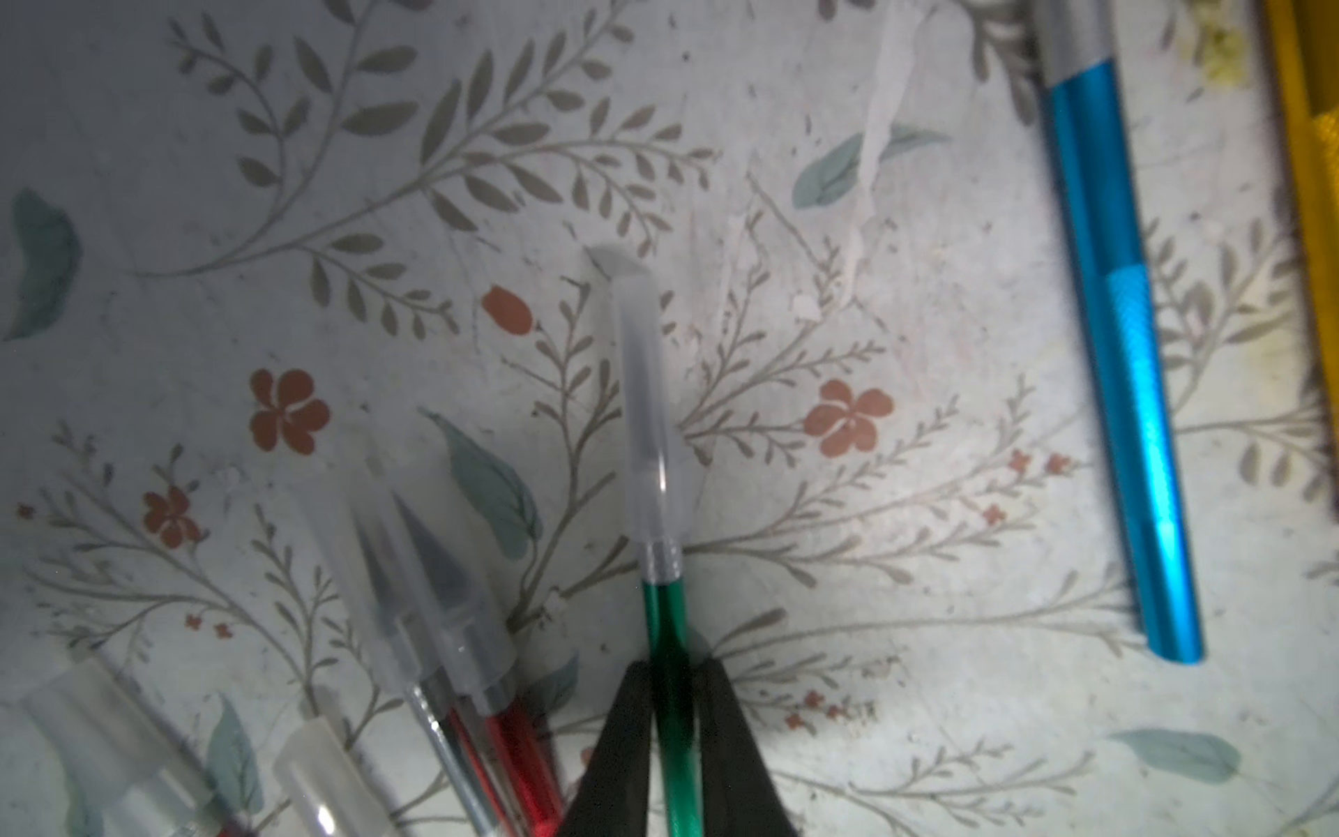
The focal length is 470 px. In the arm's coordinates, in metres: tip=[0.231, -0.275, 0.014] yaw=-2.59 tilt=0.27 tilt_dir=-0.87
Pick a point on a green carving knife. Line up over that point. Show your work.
Green carving knife: at (663, 616)
Spot straight below the gripper: (668, 683)
Error right in the picture ≈ -0.001 m
Error up in the picture ≈ 0.019 m
Picture right, in the arm's axes = (cos(yaw), sin(yaw)) = (cos(-2.59), sin(-2.59)) = (-0.852, -0.524)
Picture up, in the arm's axes = (-sin(yaw), cos(yaw)) = (0.524, -0.852)
Move = error right × picture right + error up × picture up = -0.001 × (-0.852, -0.524) + 0.019 × (0.524, -0.852) = (0.011, -0.016) m
Target = tip + move = (0.231, -0.275) + (0.011, -0.016) = (0.242, -0.291) m
Distance to move = √(0.011² + (-0.016)²) = 0.019 m
Lined up to begin with (within 0.02 m)? 0.019 < 0.02, so yes
